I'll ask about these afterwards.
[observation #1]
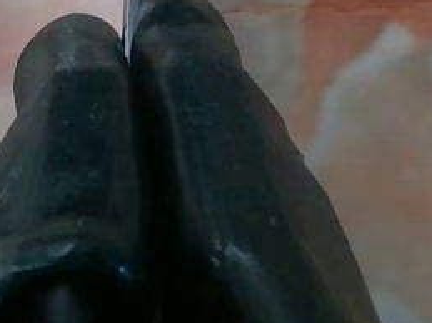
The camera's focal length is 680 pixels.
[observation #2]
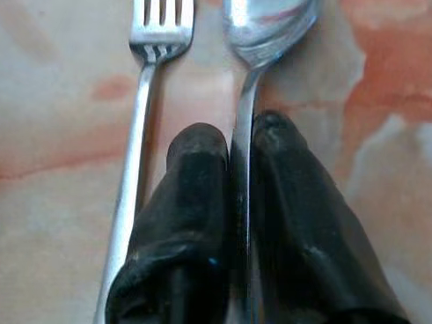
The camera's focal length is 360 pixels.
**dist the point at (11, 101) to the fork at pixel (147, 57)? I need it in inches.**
Roughly 2.0 inches.

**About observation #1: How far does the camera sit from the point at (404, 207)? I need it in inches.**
About 4.7 inches from the camera.

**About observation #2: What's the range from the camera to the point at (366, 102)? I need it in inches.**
Close to 4.7 inches.

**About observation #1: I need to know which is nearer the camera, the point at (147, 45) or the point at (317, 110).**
Closer: the point at (147, 45)

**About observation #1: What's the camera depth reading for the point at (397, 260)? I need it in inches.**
The camera is 4.5 inches from the point at (397, 260).

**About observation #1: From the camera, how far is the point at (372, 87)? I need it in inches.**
Roughly 5.0 inches.

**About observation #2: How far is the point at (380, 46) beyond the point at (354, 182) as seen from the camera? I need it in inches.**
That's about 0.9 inches.

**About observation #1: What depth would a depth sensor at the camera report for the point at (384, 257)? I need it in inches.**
It's 4.5 inches away.

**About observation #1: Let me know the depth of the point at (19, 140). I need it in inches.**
That's 2.9 inches.

